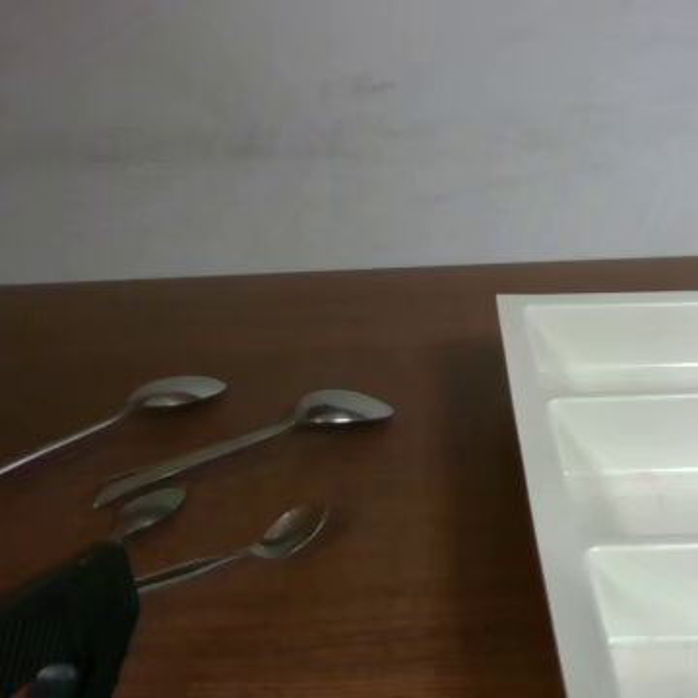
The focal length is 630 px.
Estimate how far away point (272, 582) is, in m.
0.297
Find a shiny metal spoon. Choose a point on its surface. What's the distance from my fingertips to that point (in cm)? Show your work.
Where the fingertips would meet: pixel (430, 573), depth ≈ 9.5 cm
Shiny metal spoon: pixel (293, 530), depth ≈ 32.4 cm
Ahead = object depth - fingertip depth = 32.4 - 9.5 = 22.9 cm
Right of the fingertips ≈ -7.3 cm
Down from the fingertips ≈ 5.9 cm
Straight-line distance = √(ahead² + right² + down²) = √(22.9² + (-7.3)² + 5.9²) = 24.7 cm
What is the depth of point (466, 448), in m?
0.378
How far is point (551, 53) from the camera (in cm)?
54.1
